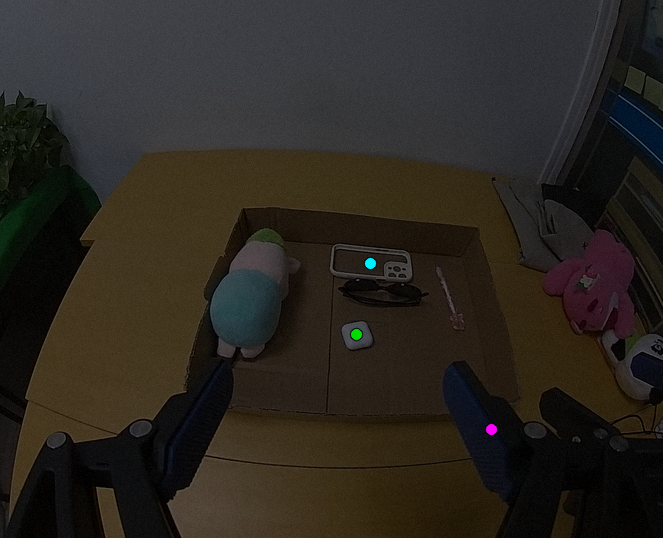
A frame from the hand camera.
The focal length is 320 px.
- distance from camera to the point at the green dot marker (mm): 488
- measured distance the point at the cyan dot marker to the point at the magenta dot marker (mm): 528
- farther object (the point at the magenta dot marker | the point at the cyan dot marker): point at the cyan dot marker
